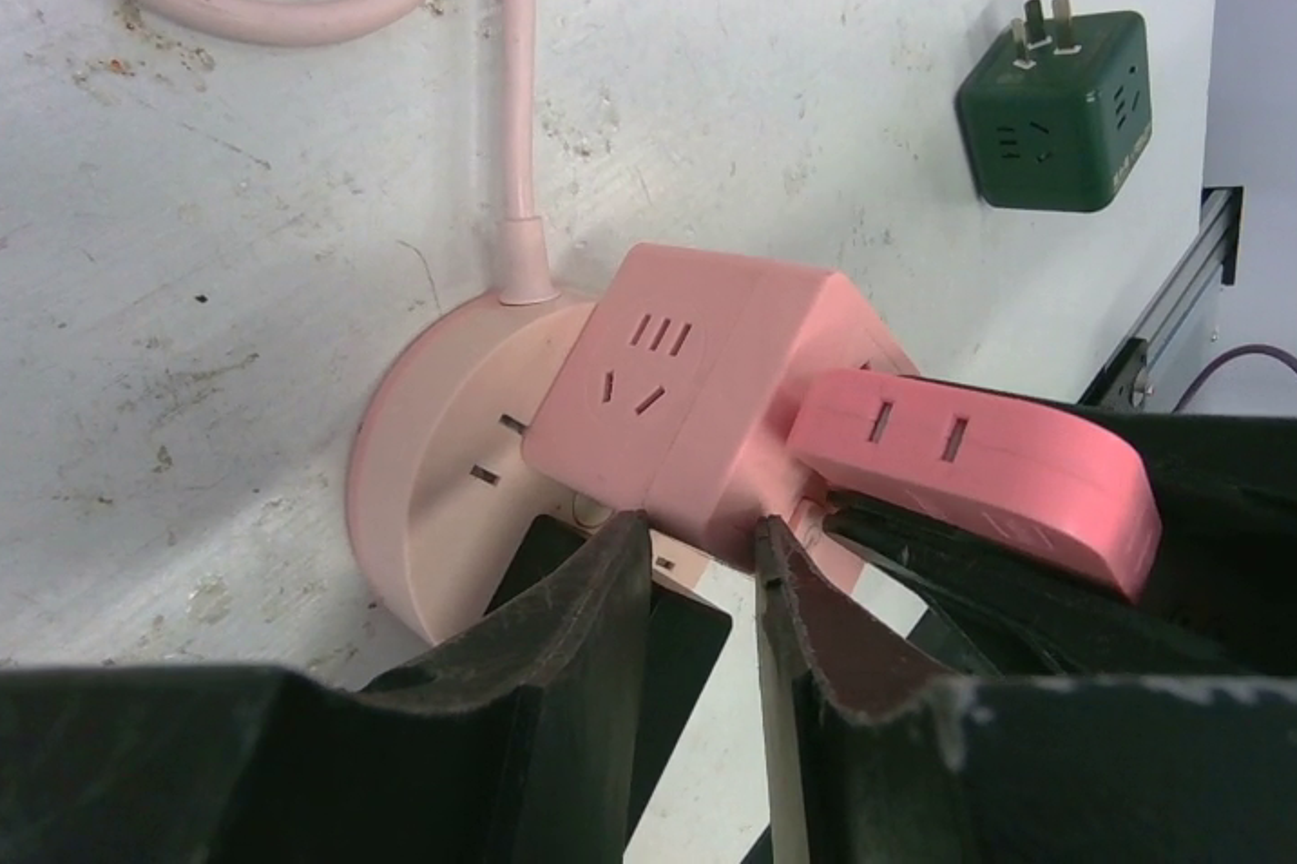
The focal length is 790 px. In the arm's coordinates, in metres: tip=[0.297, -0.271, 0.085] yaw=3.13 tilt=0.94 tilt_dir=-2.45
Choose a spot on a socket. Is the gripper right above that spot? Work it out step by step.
Socket: at (977, 457)
Where the gripper would land: (698, 528)
Error right in the picture ≈ 0.013 m
Error up in the picture ≈ 0.024 m
Picture right, in the arm's axes = (cos(yaw), sin(yaw)) = (cos(3.13), sin(3.13)) = (-1.000, 0.012)
Picture up, in the arm's axes = (-sin(yaw), cos(yaw)) = (-0.012, -1.000)
Move = error right × picture right + error up × picture up = 0.013 × (-1.000, 0.012) + 0.024 × (-0.012, -1.000) = (-0.013, -0.024) m
New position = tip + move = (0.297, -0.271) + (-0.013, -0.024) = (0.284, -0.295) m
Length of the move = √((-0.013)² + (-0.024)²) = 0.027 m
Lined up (within 0.02 m)? 0.027 ≥ 0.02, so no
